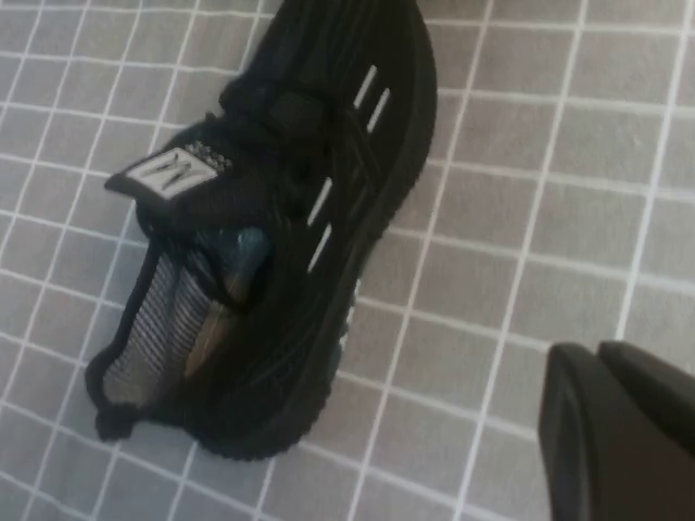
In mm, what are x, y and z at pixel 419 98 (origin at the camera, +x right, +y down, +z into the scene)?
(40, -84, 322)

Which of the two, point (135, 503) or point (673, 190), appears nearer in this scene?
point (673, 190)

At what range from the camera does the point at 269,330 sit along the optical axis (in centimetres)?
32.4

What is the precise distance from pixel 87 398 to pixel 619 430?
1.218ft

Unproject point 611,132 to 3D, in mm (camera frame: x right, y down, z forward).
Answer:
(129, -64, 310)

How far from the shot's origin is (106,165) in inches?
16.82

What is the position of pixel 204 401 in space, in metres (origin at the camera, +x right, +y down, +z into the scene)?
(-0.068, 0.068, 0.332)

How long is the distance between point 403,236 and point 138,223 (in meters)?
0.161

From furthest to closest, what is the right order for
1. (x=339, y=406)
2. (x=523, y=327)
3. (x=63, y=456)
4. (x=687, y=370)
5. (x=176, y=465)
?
1. (x=63, y=456)
2. (x=176, y=465)
3. (x=339, y=406)
4. (x=523, y=327)
5. (x=687, y=370)

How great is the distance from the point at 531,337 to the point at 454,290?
0.139 ft

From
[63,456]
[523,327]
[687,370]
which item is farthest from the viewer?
[63,456]

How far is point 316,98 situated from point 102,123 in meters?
0.180

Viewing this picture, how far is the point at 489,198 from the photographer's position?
1.067 feet

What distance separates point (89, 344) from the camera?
1.303 feet

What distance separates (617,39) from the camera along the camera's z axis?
1.047ft

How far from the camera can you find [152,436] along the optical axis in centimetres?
36.6

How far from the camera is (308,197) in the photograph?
12.76 inches

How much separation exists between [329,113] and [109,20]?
0.733 feet

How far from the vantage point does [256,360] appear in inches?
12.76

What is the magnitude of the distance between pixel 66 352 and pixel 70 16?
24.6 cm

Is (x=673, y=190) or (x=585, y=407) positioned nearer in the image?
(x=585, y=407)

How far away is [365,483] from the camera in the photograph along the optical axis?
0.316 m

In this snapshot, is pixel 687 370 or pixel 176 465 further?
pixel 176 465
